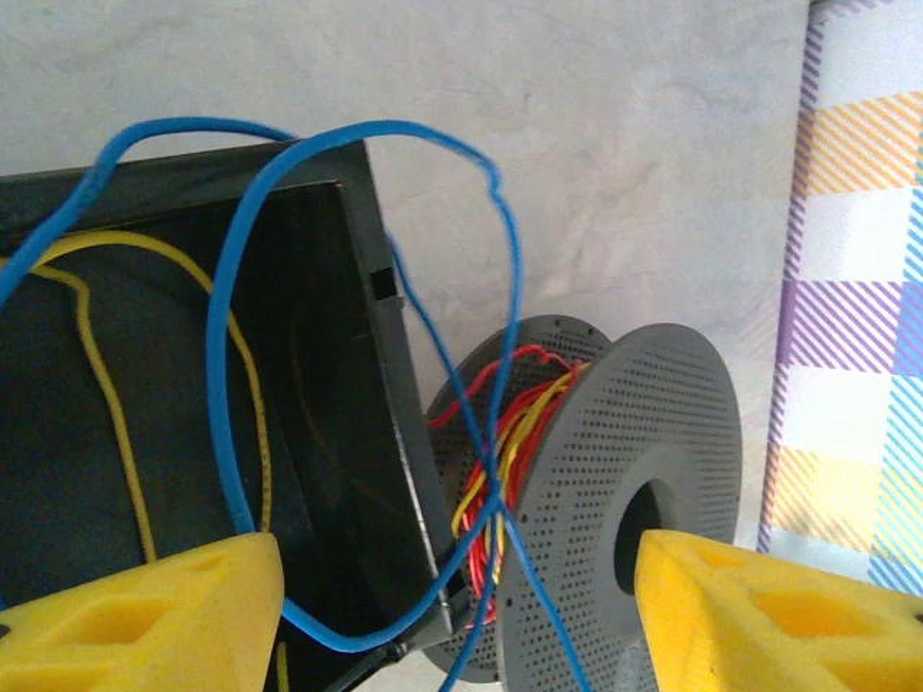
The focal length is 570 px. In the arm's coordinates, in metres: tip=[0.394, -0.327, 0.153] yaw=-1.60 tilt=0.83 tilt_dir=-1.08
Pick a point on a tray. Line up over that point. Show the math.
Tray: pixel (323, 433)
Going straight down, the gripper lands at: (188, 435)
Offset right in the image ≈ 0.029 m
Offset up in the image ≈ 0.002 m
Image right, in the arm's axes = (cos(yaw), sin(yaw)) = (cos(-1.60), sin(-1.60)) = (-0.029, -1.000)
Image up, in the arm's axes = (-sin(yaw), cos(yaw)) = (1.000, -0.029)
Move = offset right × image right + offset up × image up = 0.029 × (-0.029, -1.000) + 0.002 × (1.000, -0.029) = (0.001, -0.029) m
New position = tip + move = (0.394, -0.327) + (0.001, -0.029) = (0.395, -0.356) m
Length of the move = √(0.001² + (-0.029)²) = 0.029 m
Already lined up (within 0.02 m)? 0.029 ≥ 0.02, so no
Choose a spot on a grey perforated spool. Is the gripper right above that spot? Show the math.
Grey perforated spool: pixel (649, 433)
Going straight down, the gripper lands at: (188, 435)
Offset right in the image ≈ 0.171 m
Offset up in the image ≈ -0.016 m
Image right, in the arm's axes = (cos(yaw), sin(yaw)) = (cos(-1.60), sin(-1.60)) = (-0.029, -1.000)
Image up, in the arm's axes = (-sin(yaw), cos(yaw)) = (1.000, -0.029)
Move = offset right × image right + offset up × image up = 0.171 × (-0.029, -1.000) + (-0.016) × (1.000, -0.029) = (-0.021, -0.171) m
New position = tip + move = (0.394, -0.327) + (-0.021, -0.171) = (0.373, -0.498) m
Length of the move = √((-0.021)² + (-0.171)²) = 0.172 m
Lined up (within 0.02 m)? 0.172 ≥ 0.02, so no
